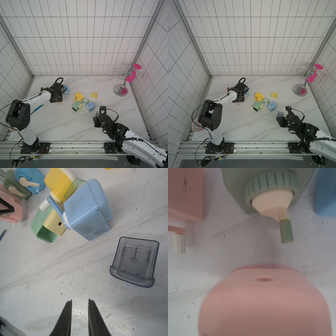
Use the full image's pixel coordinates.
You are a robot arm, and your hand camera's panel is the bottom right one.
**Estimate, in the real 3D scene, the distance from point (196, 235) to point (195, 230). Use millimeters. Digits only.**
5

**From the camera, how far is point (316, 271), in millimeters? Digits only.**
135

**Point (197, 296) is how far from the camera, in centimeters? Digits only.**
15.1

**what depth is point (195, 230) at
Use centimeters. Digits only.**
14.8

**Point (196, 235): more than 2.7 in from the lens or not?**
yes

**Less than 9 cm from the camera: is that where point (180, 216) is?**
no

